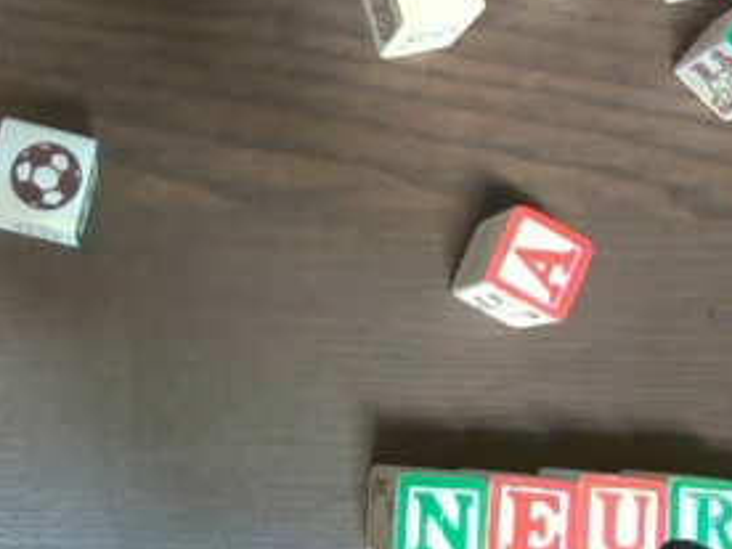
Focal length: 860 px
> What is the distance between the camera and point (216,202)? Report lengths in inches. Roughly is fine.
Estimated at 12 in.
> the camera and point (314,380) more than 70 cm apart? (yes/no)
No
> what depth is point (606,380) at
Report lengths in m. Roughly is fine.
The camera is 0.33 m from point (606,380).
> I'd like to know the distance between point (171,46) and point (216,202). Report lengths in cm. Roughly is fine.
I get 6 cm.
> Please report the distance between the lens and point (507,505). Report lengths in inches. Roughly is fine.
It's about 11 in away.
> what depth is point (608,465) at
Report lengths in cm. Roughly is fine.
Its depth is about 32 cm.
